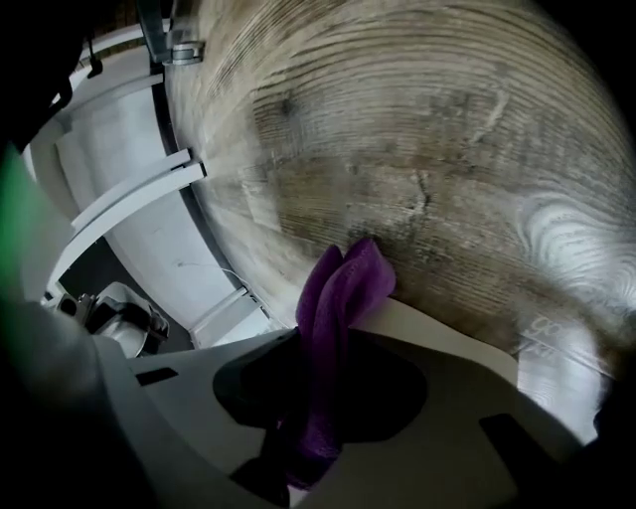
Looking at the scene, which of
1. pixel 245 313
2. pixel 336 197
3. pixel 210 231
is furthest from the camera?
pixel 245 313

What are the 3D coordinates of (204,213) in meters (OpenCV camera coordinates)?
(-0.867, -0.320, 0.937)

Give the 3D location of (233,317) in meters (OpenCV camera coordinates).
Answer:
(-0.826, 0.580, 1.248)

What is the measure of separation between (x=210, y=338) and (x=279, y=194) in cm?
154.5

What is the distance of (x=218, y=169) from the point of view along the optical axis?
29.6 centimetres

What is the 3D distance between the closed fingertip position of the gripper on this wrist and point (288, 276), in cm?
22.1

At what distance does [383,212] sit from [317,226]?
3.05 inches

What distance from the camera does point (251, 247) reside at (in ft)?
1.333

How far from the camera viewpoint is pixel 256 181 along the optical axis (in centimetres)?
20.1

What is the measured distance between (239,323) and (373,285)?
146.4 cm

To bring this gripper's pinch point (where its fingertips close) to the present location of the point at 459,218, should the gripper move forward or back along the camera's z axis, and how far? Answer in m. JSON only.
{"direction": "back", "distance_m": 0.037}

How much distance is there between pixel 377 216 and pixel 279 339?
0.109m

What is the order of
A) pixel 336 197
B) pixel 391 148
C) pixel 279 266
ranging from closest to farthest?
1. pixel 391 148
2. pixel 336 197
3. pixel 279 266

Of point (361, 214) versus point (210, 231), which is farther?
point (210, 231)

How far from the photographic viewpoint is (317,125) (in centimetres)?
9.7

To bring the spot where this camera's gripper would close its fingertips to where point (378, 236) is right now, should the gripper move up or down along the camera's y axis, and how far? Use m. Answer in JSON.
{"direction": "up", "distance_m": 0.070}

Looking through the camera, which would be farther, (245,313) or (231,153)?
(245,313)

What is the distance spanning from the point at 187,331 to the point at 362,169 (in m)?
1.757

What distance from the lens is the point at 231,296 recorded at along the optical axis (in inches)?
54.17

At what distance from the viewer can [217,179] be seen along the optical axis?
337 millimetres

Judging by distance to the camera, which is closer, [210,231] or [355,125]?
[355,125]

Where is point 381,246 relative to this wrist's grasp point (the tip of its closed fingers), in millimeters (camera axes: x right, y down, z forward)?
(58, -62, 15)

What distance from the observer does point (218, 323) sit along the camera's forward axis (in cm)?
120.0

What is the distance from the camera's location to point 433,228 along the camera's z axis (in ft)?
0.277

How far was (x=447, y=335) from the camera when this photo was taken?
0.103 meters

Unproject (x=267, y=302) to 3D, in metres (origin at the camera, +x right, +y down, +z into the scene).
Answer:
(-0.308, 0.272, 0.832)

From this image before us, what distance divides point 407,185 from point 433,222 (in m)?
0.029
